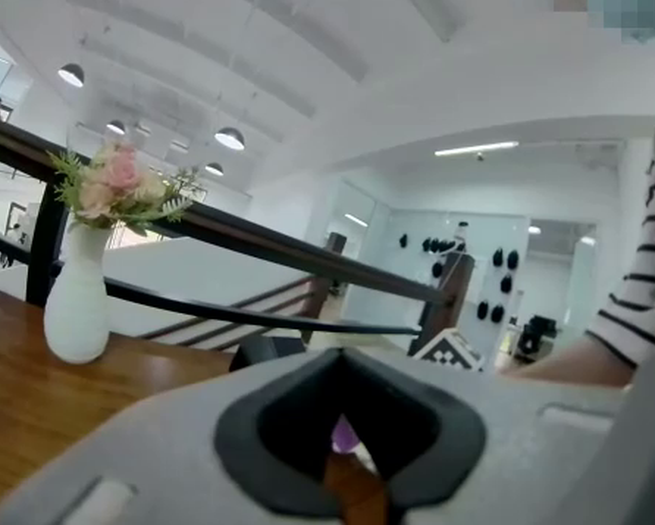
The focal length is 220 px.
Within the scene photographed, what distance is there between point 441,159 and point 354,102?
212.8 centimetres

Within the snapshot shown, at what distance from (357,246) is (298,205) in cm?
147.2

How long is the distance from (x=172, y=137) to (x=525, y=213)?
25.063ft

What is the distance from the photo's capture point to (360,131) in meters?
2.51

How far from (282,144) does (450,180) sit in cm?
373.6

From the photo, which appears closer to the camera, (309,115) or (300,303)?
(300,303)

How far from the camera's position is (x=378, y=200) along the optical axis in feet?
14.42

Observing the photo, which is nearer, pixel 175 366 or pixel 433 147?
pixel 175 366

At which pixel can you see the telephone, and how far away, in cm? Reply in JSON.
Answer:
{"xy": [272, 344], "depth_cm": 43.6}

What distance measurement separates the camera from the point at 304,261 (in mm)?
623

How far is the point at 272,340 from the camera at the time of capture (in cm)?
45.0

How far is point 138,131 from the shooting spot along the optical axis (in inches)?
155.68

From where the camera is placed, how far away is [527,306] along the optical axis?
3047 mm

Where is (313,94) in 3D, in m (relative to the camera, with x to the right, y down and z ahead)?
(-0.284, -3.133, 3.472)

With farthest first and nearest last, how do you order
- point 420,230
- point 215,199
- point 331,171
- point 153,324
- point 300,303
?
point 215,199
point 420,230
point 331,171
point 300,303
point 153,324

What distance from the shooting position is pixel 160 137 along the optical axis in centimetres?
430.6

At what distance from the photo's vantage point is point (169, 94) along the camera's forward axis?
3.56 metres

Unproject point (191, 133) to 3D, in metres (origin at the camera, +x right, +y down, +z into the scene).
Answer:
(-3.473, -3.191, 4.538)
